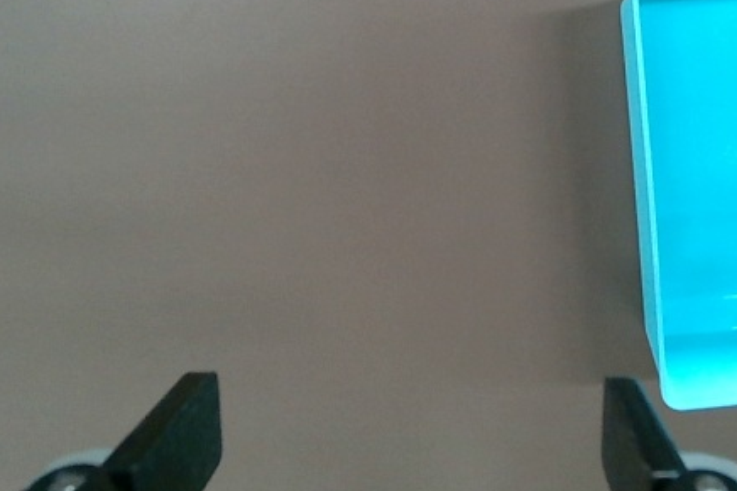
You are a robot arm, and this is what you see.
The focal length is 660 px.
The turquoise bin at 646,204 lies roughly 14.6 in from the fingertips.
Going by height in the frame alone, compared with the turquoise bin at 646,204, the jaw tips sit lower.
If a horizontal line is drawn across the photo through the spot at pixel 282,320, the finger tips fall below it.
